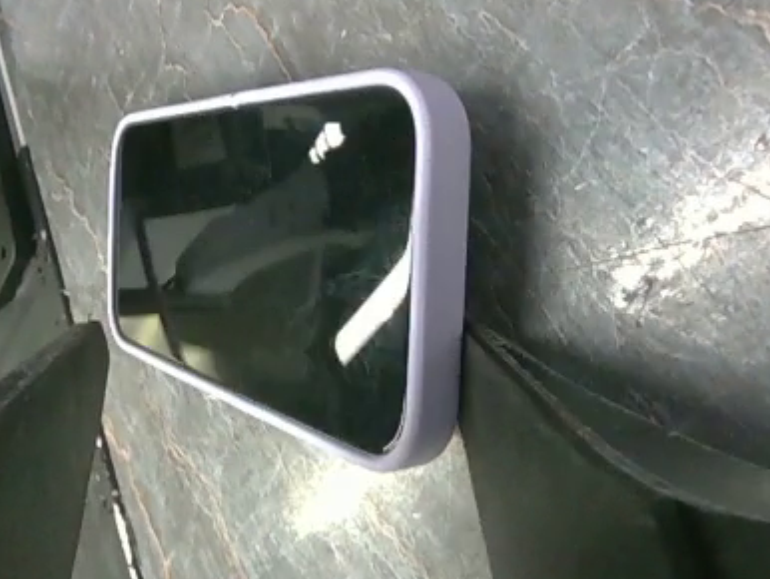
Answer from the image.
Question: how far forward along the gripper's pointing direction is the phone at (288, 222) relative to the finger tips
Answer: 3.3 cm

